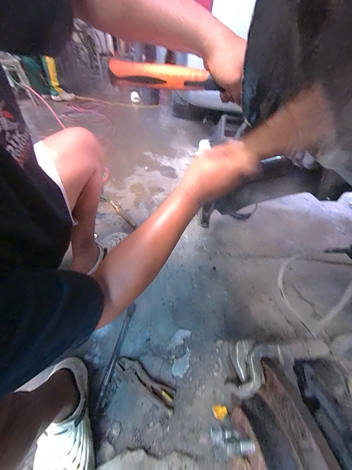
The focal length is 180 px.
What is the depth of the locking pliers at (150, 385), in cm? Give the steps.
Edges: (116, 360), (174, 404)
Real size across the line of sight ≈ 22.9 cm
Apparent size = √((174 - 116)² + (404 - 360)²) = 73 px
Depth = focal length · real size / apparent size = 180 · 22.9 / 73 = 56.5 cm
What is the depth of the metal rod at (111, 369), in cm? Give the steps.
Edges: (133, 303), (93, 418)
Real size across the line of sight ≈ 41.1 cm
Apparent size = √((133 - 93)² + (418 - 303)²) = 122 px
Depth = focal length · real size / apparent size = 180 · 41.1 / 122 = 60.6 cm
